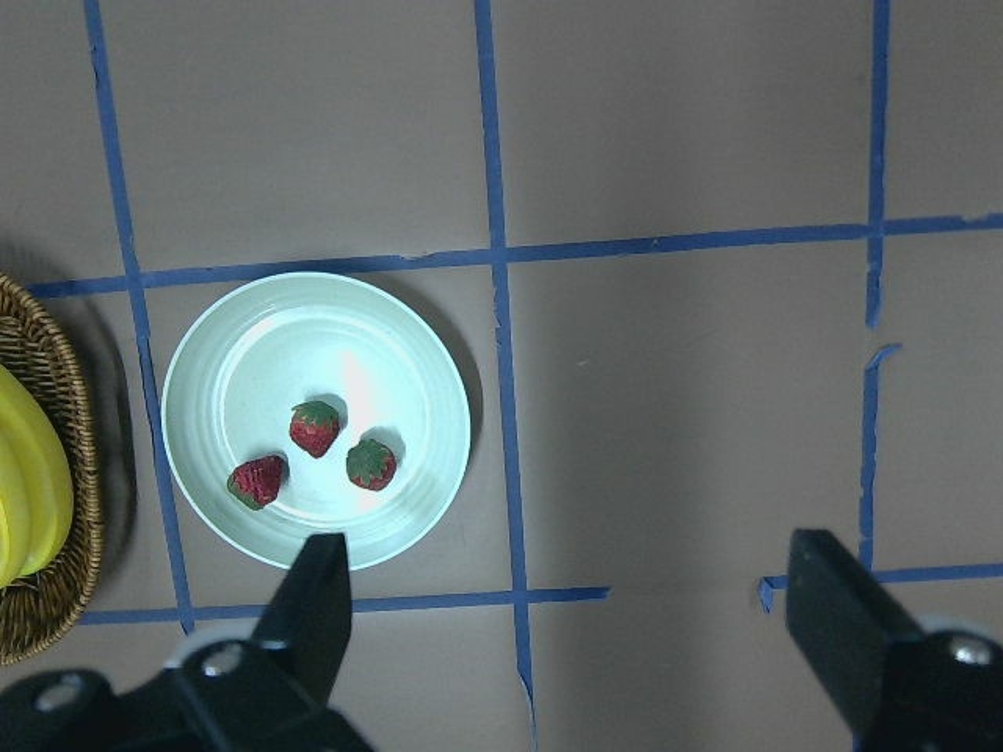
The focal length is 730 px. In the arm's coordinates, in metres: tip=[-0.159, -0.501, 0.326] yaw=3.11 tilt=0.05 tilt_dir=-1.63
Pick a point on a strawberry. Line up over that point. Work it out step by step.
Strawberry: at (315, 423)
Where the gripper would land: (543, 353)
Error right in the image ≈ -0.143 m
Error up in the image ≈ -0.037 m
Image right, in the arm's axes = (cos(yaw), sin(yaw)) = (cos(3.11), sin(3.11)) = (-1.000, 0.032)
Image up, in the arm's axes = (-sin(yaw), cos(yaw)) = (-0.032, -1.000)
Move = error right × image right + error up × image up = -0.143 × (-1.000, 0.032) + (-0.037) × (-0.032, -1.000) = (0.144, 0.032) m
Goal = tip + move = (-0.159, -0.501) + (0.144, 0.032) = (-0.015, -0.469) m
Length of the move = √(0.144² + 0.032²) = 0.148 m
Lined up before the move (within 0.02 m)? 0.148 ≥ 0.02, so no
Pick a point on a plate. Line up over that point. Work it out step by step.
Plate: at (287, 340)
Where the gripper would land: (543, 353)
Error right in the image ≈ -0.168 m
Error up in the image ≈ 0.013 m
Image right, in the arm's axes = (cos(yaw), sin(yaw)) = (cos(3.11), sin(3.11)) = (-1.000, 0.032)
Image up, in the arm's axes = (-sin(yaw), cos(yaw)) = (-0.032, -1.000)
Move = error right × image right + error up × image up = -0.168 × (-1.000, 0.032) + 0.013 × (-0.032, -1.000) = (0.168, -0.018) m
Goal = tip + move = (-0.159, -0.501) + (0.168, -0.018) = (0.009, -0.519) m
Length of the move = √(0.168² + (-0.018)²) = 0.169 m
Lined up before the move (within 0.02 m)? 0.169 ≥ 0.02, so no
